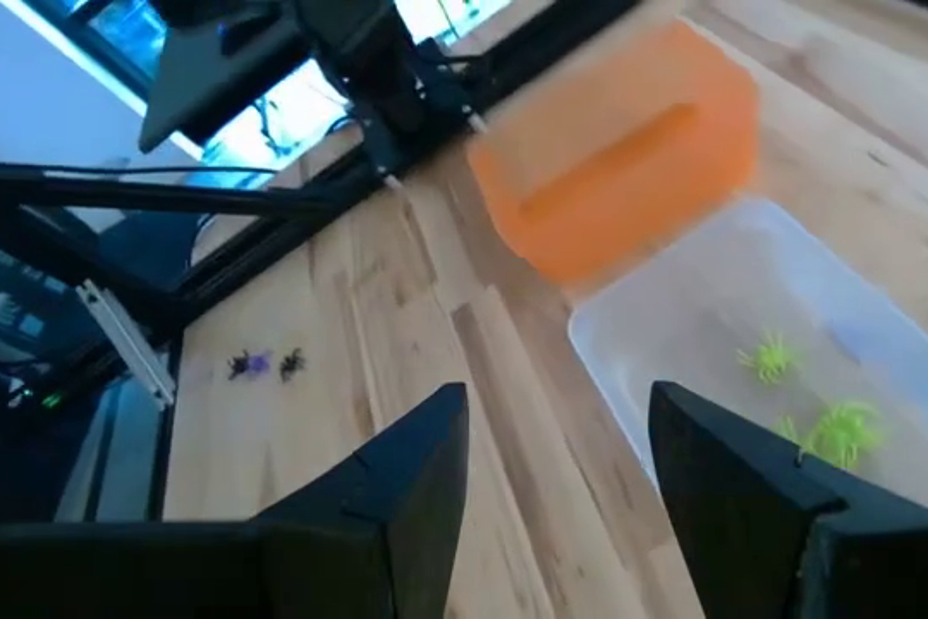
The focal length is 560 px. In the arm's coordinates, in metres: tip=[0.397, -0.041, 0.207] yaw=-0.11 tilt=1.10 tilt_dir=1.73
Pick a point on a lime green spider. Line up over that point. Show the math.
Lime green spider: at (772, 360)
Spot straight below the gripper: (752, 604)
Gap right in the picture ≈ 0.041 m
Gap up in the picture ≈ 0.117 m
Picture right, in the arm's axes = (cos(yaw), sin(yaw)) = (cos(-0.11), sin(-0.11)) = (0.994, -0.110)
Picture up, in the arm's axes = (-sin(yaw), cos(yaw)) = (0.110, 0.994)
Move = gap right * picture right + gap up * picture up = 0.041 * (0.994, -0.110) + 0.117 * (0.110, 0.994) = (0.054, 0.112) m
Target = tip + move = (0.397, -0.041) + (0.054, 0.112) = (0.451, 0.071) m
Length of the move = sqrt(0.054^2 + 0.112^2) = 0.124 m
Lined up before the move (within 0.02 m)? 0.124 >= 0.02, so no
